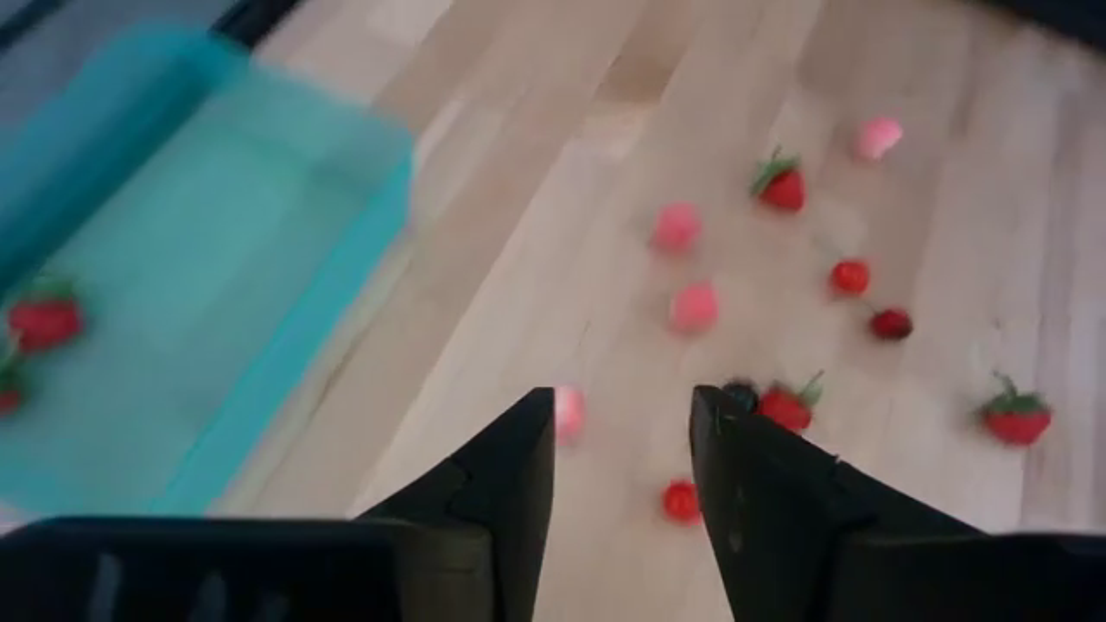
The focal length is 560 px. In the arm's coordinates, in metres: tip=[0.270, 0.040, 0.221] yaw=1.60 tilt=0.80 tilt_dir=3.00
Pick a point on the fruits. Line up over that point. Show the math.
Fruits: at (42, 323)
Where the gripper would land: (511, 522)
Gap right in the image: about -0.256 m
Gap up in the image: about 0.095 m
Image right, in the arm's axes = (cos(yaw), sin(yaw)) = (cos(1.60), sin(1.60)) = (-0.029, 1.000)
Image up, in the arm's axes = (-sin(yaw), cos(yaw)) = (-1.000, -0.029)
Move = gap right * image right + gap up * image up = -0.256 * (-0.029, 1.000) + 0.095 * (-1.000, -0.029) = (-0.088, -0.259) m
Goal = tip + move = (0.270, 0.040) + (-0.088, -0.259) = (0.182, -0.219) m
Distance to move = sqrt((-0.088)^2 + (-0.259)^2) = 0.274 m
Lined up before moving (within 0.02 m)? 0.274 >= 0.02, so no
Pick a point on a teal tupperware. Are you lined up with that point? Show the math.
Teal tupperware: at (190, 296)
Where the gripper would land: (511, 522)
Gap right in the image: about -0.198 m
Gap up in the image: about 0.126 m
Image right, in the arm's axes = (cos(yaw), sin(yaw)) = (cos(1.60), sin(1.60)) = (-0.029, 1.000)
Image up, in the arm's axes = (-sin(yaw), cos(yaw)) = (-1.000, -0.029)
Move = gap right * image right + gap up * image up = -0.198 * (-0.029, 1.000) + 0.126 * (-1.000, -0.029) = (-0.120, -0.202) m
Goal = tip + move = (0.270, 0.040) + (-0.120, -0.202) = (0.150, -0.162) m
Distance to move = sqrt((-0.120)^2 + (-0.202)^2) = 0.235 m
Lined up (within 0.02 m)? 0.235 >= 0.02, so no
